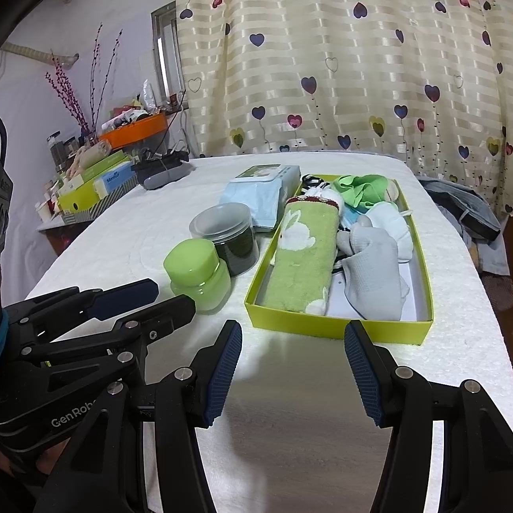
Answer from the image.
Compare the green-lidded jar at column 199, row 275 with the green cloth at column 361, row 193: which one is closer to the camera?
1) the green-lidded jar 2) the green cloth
1) the green-lidded jar

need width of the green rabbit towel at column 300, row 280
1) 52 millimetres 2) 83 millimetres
1) 52 millimetres

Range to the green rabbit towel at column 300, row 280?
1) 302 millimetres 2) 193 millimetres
2) 193 millimetres

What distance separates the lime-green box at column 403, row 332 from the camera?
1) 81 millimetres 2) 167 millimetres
2) 167 millimetres

